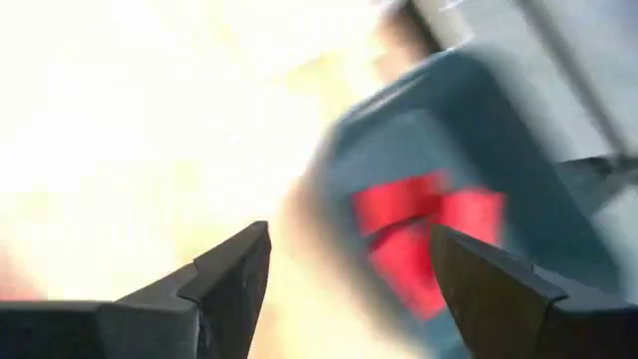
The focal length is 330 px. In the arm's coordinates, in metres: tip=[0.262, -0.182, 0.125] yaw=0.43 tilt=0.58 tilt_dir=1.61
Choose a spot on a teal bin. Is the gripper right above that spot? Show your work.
Teal bin: at (518, 130)
Where the gripper would land: (297, 239)
Error right in the image ≈ 0.139 m
Error up in the image ≈ 0.072 m
Image right, in the arm's axes = (cos(yaw), sin(yaw)) = (cos(0.43), sin(0.43)) = (0.909, 0.417)
Image up, in the arm's axes = (-sin(yaw), cos(yaw)) = (-0.417, 0.909)
Move = error right × image right + error up × image up = 0.139 × (0.909, 0.417) + 0.072 × (-0.417, 0.909) = (0.096, 0.123) m
Goal = tip + move = (0.262, -0.182) + (0.096, 0.123) = (0.358, -0.059) m
Distance to move = √(0.096² + 0.123²) = 0.156 m
Lined up (within 0.02 m)? 0.156 ≥ 0.02, so no
